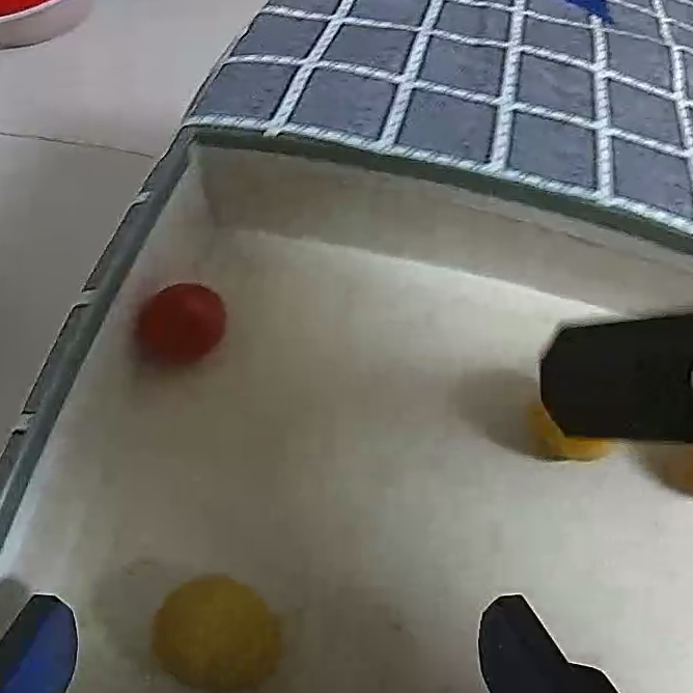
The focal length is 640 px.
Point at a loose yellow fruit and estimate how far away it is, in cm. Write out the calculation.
Location: (216, 633)
Edge pixels: (158, 609), (279, 662)
Apparent size = √((279 - 158)² + (662 - 609)²) = 132 px
Real size ≈ 2.6 cm
Depth = focal length · real size / apparent size = 640 · 2.6 / 132 = 12.6 cm
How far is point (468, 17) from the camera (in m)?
0.237
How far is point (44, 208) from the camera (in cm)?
95.9
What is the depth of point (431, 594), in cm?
13.6
